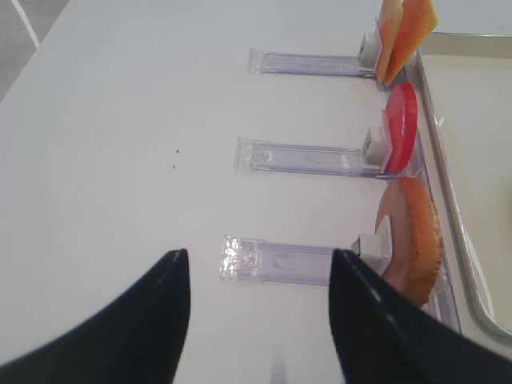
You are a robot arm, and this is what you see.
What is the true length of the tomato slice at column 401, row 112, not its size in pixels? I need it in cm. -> 7.7 cm
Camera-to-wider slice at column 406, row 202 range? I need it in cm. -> 26.3 cm
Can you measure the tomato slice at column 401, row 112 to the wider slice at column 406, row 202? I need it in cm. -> 10.5 cm
